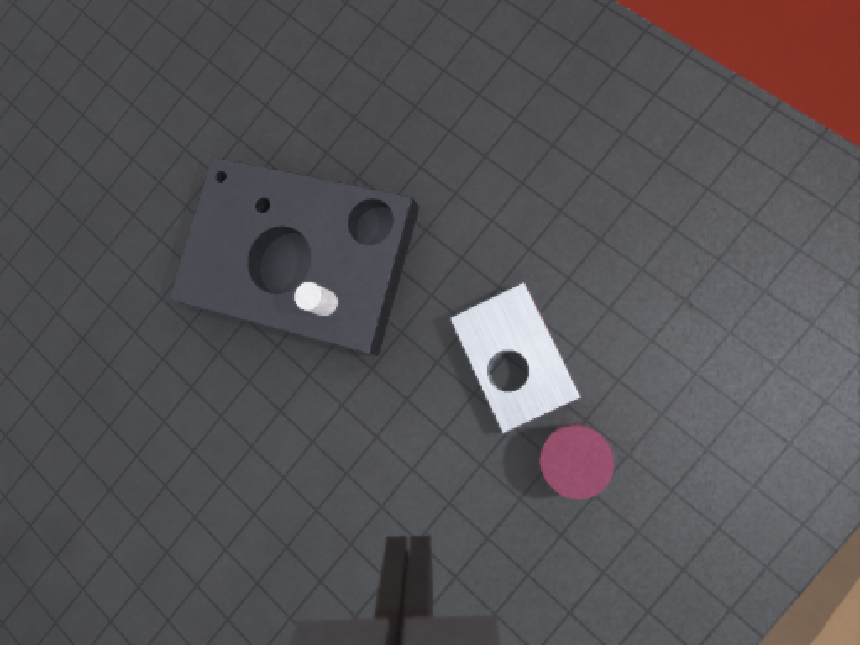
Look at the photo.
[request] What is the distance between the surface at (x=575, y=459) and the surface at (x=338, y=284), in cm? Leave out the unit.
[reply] 15.5
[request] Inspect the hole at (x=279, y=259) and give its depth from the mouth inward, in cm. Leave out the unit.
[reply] 1.6
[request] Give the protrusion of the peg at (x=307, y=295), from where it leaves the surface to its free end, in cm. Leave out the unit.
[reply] 2.3
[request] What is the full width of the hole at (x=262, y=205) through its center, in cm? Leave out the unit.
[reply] 0.9
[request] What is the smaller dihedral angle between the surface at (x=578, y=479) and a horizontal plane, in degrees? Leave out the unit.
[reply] 0
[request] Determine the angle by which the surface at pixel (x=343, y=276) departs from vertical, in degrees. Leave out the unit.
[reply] 90
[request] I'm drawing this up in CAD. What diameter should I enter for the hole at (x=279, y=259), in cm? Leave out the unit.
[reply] 3.9
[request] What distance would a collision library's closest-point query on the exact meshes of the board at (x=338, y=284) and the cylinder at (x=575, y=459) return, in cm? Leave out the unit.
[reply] 10.3
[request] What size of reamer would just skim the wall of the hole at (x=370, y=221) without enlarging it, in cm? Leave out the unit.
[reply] 2.7
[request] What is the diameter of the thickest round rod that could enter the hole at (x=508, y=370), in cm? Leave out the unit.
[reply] 2.2
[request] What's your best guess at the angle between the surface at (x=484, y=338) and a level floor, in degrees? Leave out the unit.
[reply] 0
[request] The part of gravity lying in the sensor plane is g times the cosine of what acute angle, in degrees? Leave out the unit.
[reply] 76
